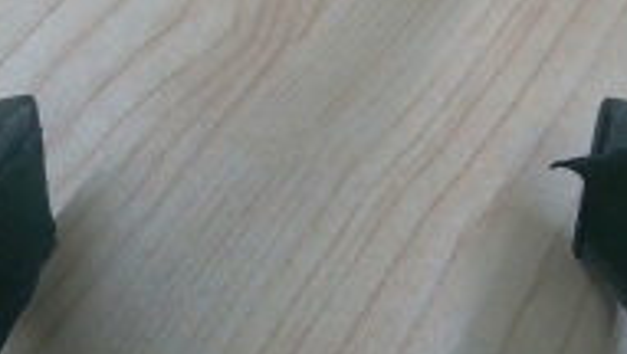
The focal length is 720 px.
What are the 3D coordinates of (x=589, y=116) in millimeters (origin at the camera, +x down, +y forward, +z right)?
(-10, 115, 43)

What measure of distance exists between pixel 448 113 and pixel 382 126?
0.011 m

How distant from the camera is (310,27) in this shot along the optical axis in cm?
11.8

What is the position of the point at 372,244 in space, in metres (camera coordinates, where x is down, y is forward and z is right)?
(0.010, 0.104, 0.008)

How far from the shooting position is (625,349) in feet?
0.332

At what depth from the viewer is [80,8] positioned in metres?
0.116

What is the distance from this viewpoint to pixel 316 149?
109 mm

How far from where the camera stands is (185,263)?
0.101 m

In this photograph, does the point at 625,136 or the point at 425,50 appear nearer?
the point at 625,136

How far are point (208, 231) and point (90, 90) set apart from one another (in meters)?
0.030

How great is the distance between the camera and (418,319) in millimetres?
100

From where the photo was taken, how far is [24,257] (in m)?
0.082

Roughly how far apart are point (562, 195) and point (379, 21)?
0.040 meters

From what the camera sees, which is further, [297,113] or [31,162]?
[297,113]

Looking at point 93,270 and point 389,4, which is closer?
point 93,270

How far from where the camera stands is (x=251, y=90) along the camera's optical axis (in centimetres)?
11.3

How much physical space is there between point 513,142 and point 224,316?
5.1cm

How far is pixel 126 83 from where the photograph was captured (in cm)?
11.2

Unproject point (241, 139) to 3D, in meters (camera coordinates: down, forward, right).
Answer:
(-0.006, 0.109, -0.011)

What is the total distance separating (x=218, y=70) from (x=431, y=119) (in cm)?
3.5

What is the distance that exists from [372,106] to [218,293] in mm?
38
